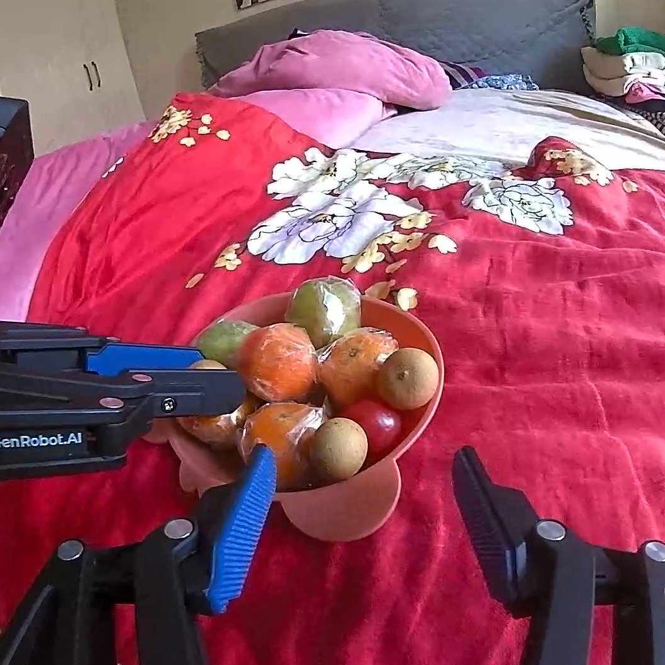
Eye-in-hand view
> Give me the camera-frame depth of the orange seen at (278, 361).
6.6 inches
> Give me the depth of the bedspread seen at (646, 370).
6.3 inches
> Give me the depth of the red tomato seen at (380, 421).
6.2 inches
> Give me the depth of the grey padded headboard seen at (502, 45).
50.5 inches
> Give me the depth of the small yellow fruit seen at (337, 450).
5.6 inches
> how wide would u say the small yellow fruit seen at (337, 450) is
0.9 inches
